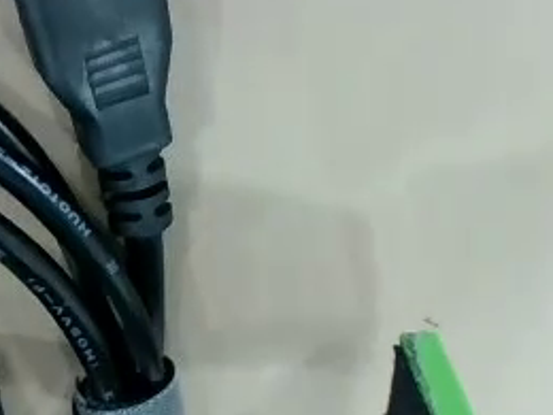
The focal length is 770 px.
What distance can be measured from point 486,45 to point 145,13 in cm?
7.2

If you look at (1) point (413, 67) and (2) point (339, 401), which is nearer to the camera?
(1) point (413, 67)

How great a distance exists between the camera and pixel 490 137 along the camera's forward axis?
15.7 centimetres

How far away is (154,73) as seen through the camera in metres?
0.117

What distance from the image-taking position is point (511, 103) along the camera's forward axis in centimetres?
15.6

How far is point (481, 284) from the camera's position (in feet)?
0.553

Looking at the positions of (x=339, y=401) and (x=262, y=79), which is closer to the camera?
(x=262, y=79)

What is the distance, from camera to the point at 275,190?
0.147m

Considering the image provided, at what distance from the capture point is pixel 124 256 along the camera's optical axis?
0.134 metres

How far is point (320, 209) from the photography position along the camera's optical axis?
0.151m

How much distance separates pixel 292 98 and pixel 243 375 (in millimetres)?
59

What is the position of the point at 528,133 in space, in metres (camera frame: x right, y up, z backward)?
(0.054, 0.015, -0.159)

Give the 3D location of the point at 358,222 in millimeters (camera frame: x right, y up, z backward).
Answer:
(17, -3, -155)

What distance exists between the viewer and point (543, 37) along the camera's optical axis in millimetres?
153

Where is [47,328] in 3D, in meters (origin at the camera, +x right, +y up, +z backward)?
(-0.044, -0.024, -0.144)

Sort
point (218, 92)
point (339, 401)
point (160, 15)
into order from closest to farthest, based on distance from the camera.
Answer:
1. point (160, 15)
2. point (218, 92)
3. point (339, 401)

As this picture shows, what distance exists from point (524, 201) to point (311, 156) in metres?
0.052

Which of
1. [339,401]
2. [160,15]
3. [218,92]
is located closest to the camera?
[160,15]

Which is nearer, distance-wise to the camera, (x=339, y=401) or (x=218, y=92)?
(x=218, y=92)

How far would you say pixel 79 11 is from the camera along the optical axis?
0.361 ft

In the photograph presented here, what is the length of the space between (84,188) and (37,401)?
0.047 meters

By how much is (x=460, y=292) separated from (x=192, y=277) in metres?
0.060

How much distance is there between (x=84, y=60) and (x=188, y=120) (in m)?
0.029
